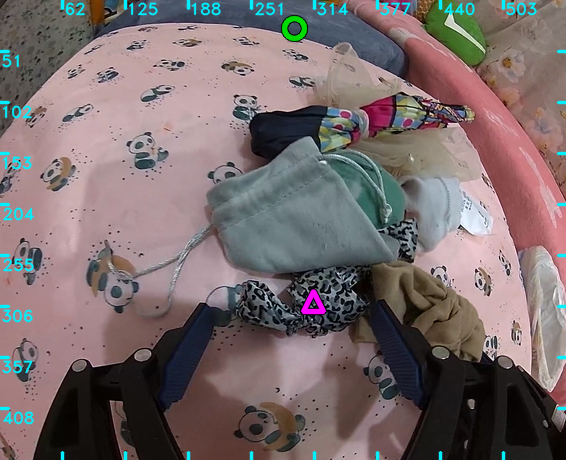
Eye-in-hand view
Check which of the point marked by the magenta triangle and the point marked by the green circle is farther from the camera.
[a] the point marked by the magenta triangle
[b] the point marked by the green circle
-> b
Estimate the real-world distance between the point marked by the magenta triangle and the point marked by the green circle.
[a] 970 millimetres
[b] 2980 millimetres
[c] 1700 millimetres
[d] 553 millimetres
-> d
